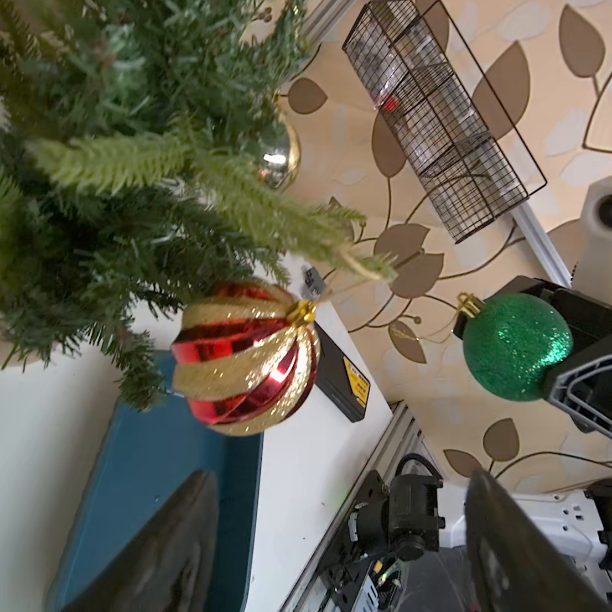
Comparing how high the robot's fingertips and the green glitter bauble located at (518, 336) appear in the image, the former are lower.
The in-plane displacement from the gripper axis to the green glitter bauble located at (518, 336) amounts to 4 inches to the right and 1 inch down.
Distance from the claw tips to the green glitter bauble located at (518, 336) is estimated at 6 inches.
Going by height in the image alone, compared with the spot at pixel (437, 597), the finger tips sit higher.
